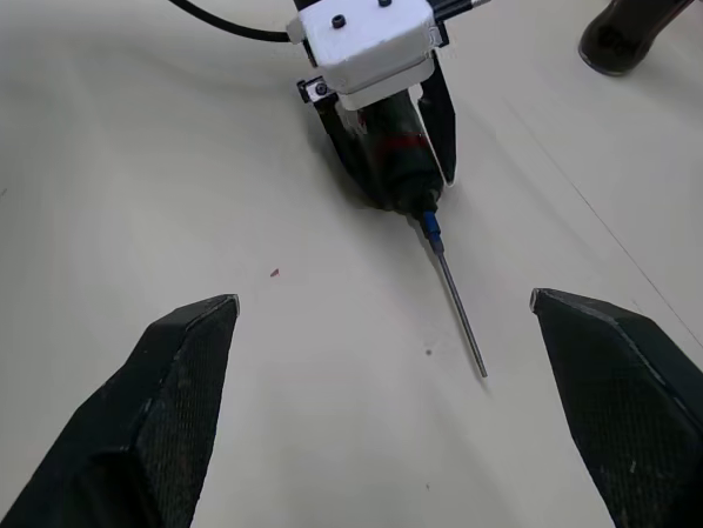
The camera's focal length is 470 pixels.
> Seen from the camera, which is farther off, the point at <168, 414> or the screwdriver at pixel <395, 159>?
When the point at <168, 414> and the screwdriver at pixel <395, 159> are compared by camera distance, the farther is the screwdriver at pixel <395, 159>.
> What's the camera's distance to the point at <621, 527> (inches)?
The camera is separated from the point at <621, 527> by 2.9 in.
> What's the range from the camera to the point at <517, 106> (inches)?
The distance between the lens and the point at <517, 106> is 14.8 in.
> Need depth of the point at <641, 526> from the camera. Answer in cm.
From the lens, the point at <641, 526> is about 6.7 cm away.
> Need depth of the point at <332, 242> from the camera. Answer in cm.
The z-distance from the camera to the point at <332, 242> is 27.6 cm.
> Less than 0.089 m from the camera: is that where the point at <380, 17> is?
No.
